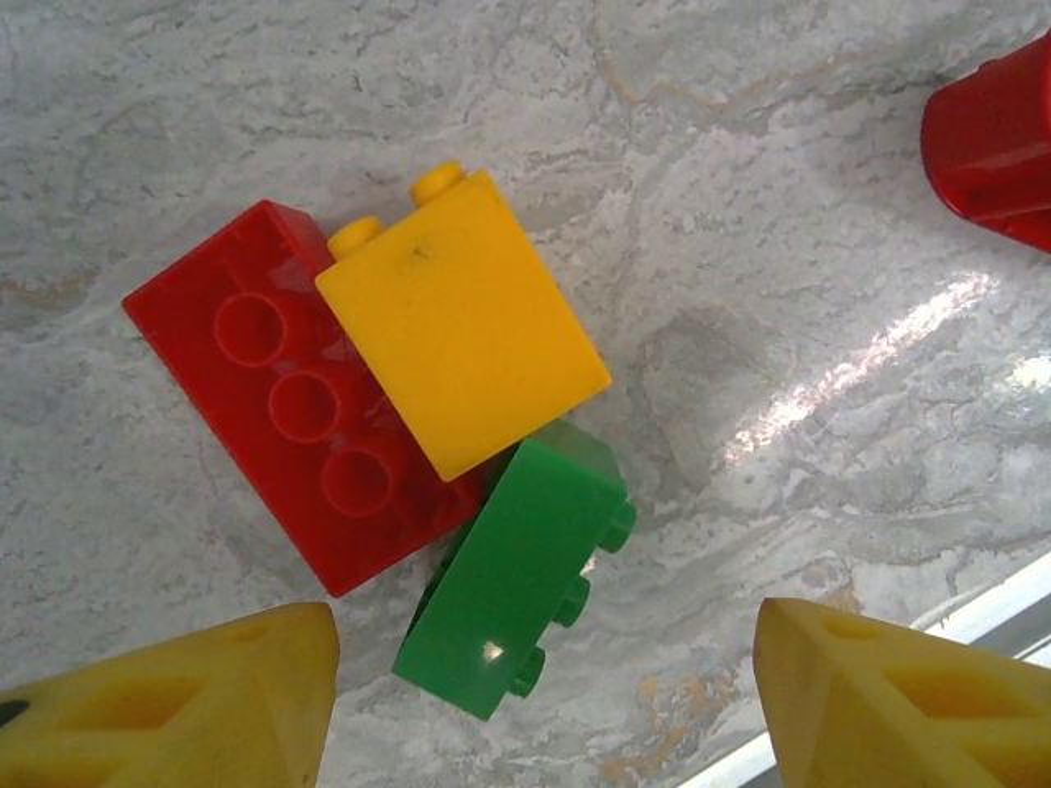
Query: If a laser dot intended for the yellow brick seen at (462, 320) fell on the red brick seen at (271, 412), would the dot be off to the right or left of where it should be?
Result: Left
Query: Dragging the mouse pointer from the green brick seen at (518, 600) to the red brick seen at (271, 412) in this image, which way would it move, left or right?
Result: Left
